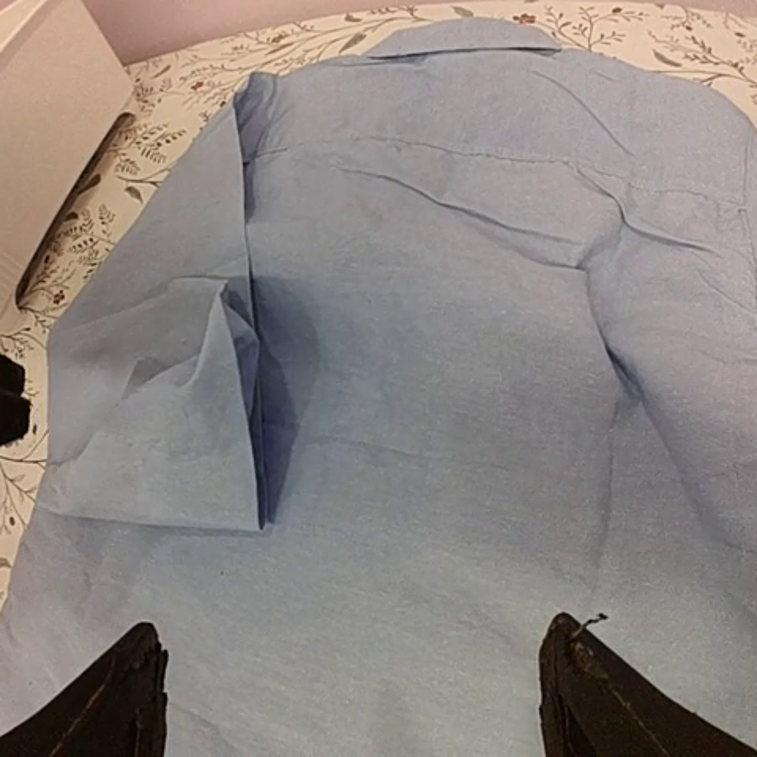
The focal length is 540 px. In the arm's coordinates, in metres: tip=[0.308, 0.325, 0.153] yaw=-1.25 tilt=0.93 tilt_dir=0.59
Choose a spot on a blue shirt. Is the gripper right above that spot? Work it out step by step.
Blue shirt: at (456, 355)
Where the gripper would land: (461, 624)
Error right in the picture ~ 0.011 m
Error up in the picture ~ 0.121 m
Picture right, in the arm's axes = (cos(yaw), sin(yaw)) = (cos(-1.25), sin(-1.25)) = (0.315, -0.949)
Picture up, in the arm's axes = (-sin(yaw), cos(yaw)) = (0.949, 0.315)
Move = error right * picture right + error up * picture up = 0.011 * (0.315, -0.949) + 0.121 * (0.949, 0.315) = (0.118, 0.028) m
New position = tip + move = (0.308, 0.325) + (0.118, 0.028) = (0.426, 0.353) m
Distance to move = sqrt(0.118**2 + 0.028**2) = 0.121 m
Lined up (within 0.02 m)? 0.121 >= 0.02, so no
